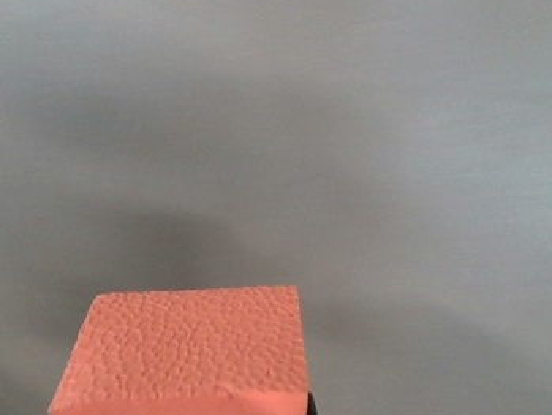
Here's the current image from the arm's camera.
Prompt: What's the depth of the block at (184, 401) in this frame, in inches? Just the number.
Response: 4.9

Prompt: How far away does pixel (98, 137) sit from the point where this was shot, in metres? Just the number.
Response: 0.288

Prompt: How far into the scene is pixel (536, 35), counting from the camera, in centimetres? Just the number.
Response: 25.9

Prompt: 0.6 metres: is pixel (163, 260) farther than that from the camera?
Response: No.

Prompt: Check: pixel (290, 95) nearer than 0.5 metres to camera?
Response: Yes.

